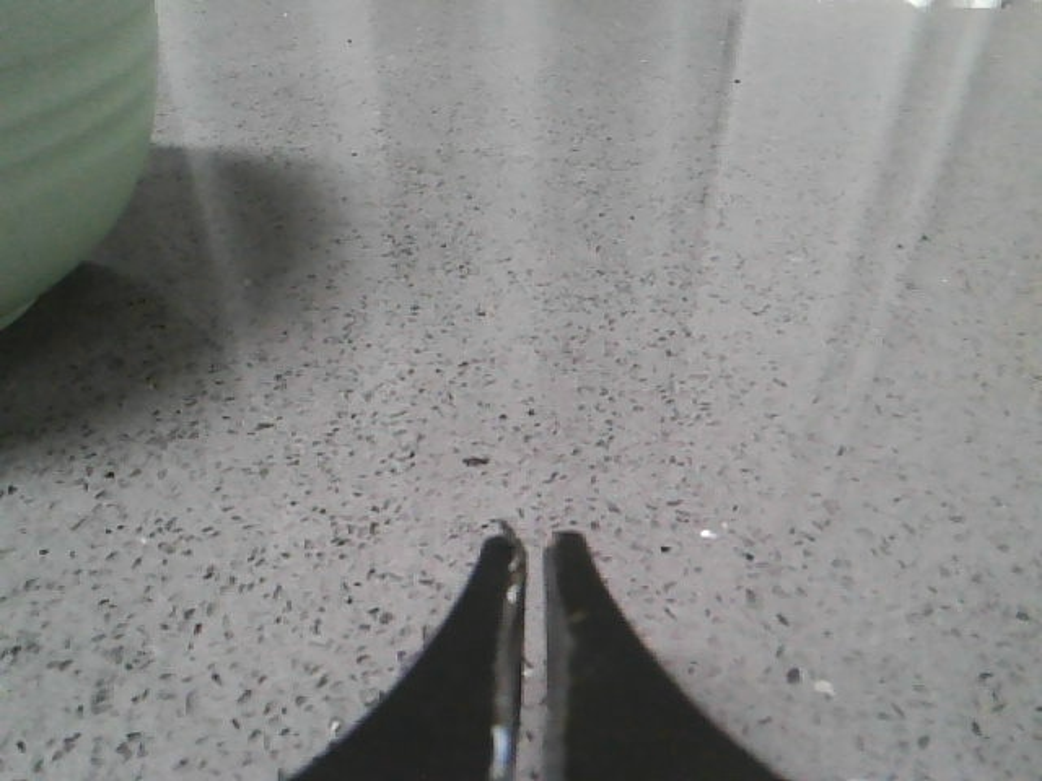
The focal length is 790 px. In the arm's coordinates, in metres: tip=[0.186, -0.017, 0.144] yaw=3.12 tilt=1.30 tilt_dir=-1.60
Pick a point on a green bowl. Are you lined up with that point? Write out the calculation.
Green bowl: pixel (65, 145)
Going straight down, the gripper lands at: (537, 726)
Gap right in the picture ~ -0.101 m
Gap up in the picture ~ 0.104 m
Picture right, in the arm's axes = (cos(yaw), sin(yaw)) = (cos(3.12), sin(3.12)) = (-1.000, 0.022)
Picture up, in the arm's axes = (-sin(yaw), cos(yaw)) = (-0.022, -1.000)
Move = gap right * picture right + gap up * picture up = -0.101 * (-1.000, 0.022) + 0.104 * (-0.022, -1.000) = (0.099, -0.106) m
Goal = tip + move = (0.186, -0.017) + (0.099, -0.106) = (0.285, -0.123) m
Length of the move = sqrt(0.099**2 + (-0.106)**2) = 0.145 m
Lined up (within 0.02 m)? 0.145 >= 0.02, so no
